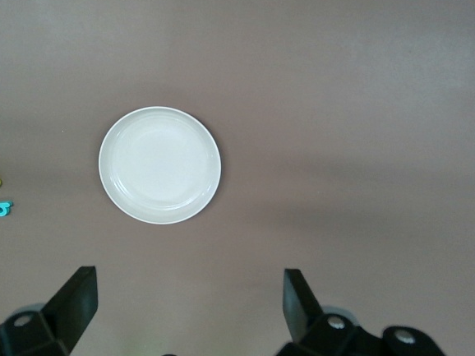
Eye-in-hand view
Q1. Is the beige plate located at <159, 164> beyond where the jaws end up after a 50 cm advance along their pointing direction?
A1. no

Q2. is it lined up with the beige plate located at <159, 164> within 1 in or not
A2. no

